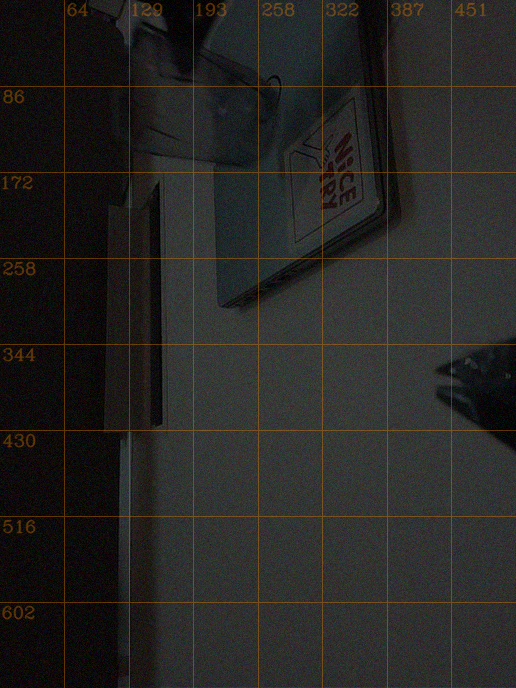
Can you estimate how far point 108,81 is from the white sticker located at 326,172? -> approximately 742 millimeters
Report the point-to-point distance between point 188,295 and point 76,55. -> approximately 574 millimeters
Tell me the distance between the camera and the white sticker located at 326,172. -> approximately 358 millimeters
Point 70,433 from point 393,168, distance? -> approximately 605 millimeters
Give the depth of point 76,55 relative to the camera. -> approximately 888 millimeters
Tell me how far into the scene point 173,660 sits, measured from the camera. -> approximately 581 millimeters
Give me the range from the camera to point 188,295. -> approximately 632 millimeters
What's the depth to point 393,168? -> approximately 328 millimeters
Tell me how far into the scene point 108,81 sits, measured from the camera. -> approximately 918 millimeters
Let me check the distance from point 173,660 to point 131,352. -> approximately 420 millimeters
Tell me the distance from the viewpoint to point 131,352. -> approximately 775 millimeters
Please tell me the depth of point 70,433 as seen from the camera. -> approximately 730 millimeters
